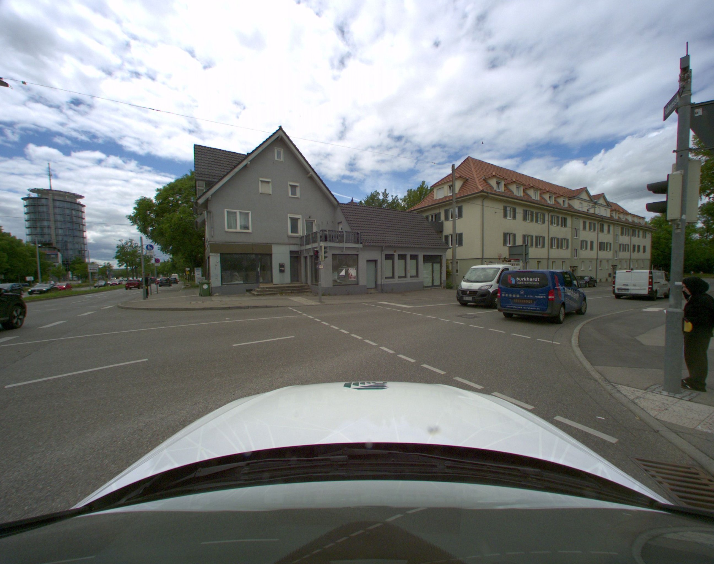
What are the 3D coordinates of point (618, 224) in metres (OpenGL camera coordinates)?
(43.71, 9.47, -45.54)

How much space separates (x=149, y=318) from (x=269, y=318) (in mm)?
4620

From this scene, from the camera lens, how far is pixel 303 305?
44.2 feet

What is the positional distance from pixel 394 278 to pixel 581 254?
34.3m

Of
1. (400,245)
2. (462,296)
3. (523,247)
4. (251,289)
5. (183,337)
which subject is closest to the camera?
(183,337)

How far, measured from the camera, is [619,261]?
152 feet

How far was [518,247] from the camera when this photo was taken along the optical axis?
26.7 metres

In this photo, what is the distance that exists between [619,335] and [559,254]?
3433cm

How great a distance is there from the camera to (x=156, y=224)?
30.0m

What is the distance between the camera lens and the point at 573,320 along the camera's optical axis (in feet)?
32.1

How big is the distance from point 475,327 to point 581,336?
2569 millimetres

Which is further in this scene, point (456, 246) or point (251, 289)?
point (456, 246)

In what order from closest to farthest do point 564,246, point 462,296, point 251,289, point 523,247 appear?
point 462,296 → point 251,289 → point 523,247 → point 564,246

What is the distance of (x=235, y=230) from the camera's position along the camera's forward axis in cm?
1861

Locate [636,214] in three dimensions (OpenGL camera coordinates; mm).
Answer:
(54453, 12818, -53015)

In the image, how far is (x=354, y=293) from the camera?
18.9 m

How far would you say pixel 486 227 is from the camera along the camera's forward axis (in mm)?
26519

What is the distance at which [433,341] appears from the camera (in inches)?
259

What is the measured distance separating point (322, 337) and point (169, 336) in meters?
3.94

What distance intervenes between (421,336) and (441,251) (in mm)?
17542

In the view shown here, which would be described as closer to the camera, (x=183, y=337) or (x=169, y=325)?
(x=183, y=337)

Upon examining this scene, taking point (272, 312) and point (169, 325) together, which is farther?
point (272, 312)

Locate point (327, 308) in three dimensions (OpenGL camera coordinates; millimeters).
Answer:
(-1592, -1295, -12429)
